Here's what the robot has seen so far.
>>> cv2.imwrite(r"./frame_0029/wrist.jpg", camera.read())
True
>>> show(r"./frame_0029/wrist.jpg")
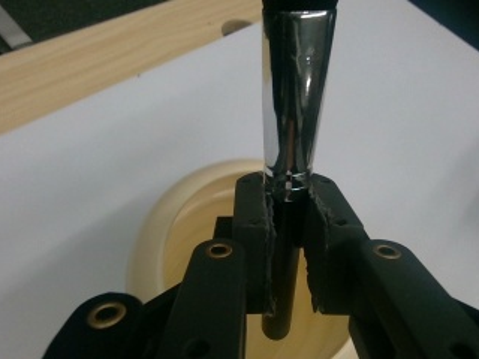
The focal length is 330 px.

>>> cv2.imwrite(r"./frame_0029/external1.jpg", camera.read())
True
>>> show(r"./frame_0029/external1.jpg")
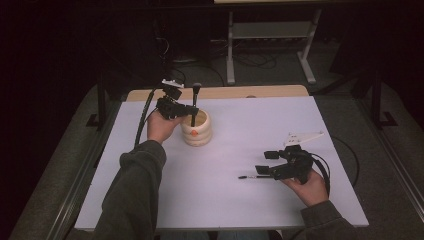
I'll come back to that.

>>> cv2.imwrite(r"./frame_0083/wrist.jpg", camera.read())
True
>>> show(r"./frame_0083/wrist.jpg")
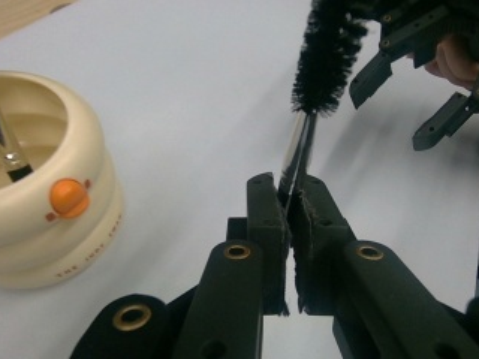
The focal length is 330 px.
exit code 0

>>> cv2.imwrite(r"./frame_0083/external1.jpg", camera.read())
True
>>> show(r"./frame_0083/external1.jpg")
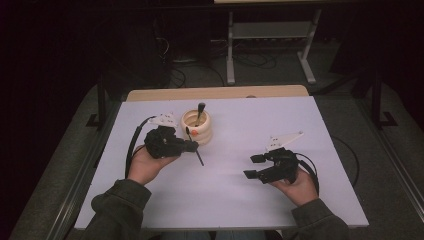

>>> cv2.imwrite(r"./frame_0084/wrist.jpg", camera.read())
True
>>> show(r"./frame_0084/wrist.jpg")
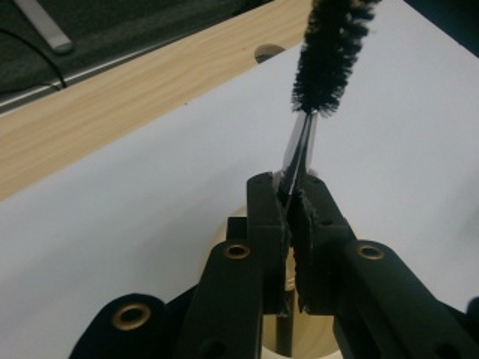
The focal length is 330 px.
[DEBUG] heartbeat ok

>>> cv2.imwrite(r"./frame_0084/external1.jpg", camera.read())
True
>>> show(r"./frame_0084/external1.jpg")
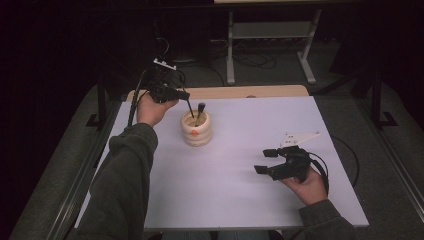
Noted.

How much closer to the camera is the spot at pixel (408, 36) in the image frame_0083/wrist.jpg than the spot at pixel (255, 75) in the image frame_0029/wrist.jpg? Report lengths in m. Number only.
0.086
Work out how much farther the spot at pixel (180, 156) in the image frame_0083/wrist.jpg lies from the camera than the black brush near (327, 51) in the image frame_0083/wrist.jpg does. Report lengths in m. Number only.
0.211
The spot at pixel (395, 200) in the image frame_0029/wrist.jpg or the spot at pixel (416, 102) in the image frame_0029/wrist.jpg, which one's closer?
spot at pixel (395, 200) in the image frame_0029/wrist.jpg
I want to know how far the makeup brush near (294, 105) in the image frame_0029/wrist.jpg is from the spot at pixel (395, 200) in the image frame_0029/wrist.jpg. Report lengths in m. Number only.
0.233
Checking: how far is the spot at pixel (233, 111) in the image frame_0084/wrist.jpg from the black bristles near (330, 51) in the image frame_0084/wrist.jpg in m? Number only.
0.266
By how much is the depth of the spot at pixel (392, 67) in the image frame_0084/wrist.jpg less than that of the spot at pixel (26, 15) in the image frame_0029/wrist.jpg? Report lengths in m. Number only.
0.799
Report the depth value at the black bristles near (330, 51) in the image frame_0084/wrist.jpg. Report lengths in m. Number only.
0.079
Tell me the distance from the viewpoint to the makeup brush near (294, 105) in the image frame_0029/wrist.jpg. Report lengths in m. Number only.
0.077
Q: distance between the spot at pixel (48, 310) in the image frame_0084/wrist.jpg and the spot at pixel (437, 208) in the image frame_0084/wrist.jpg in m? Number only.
0.356
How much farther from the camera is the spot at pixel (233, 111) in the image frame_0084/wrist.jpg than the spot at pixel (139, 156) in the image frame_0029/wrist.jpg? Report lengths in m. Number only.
0.093
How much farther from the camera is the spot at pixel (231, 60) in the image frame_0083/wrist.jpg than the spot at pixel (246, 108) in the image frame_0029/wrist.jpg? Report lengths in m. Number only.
0.083
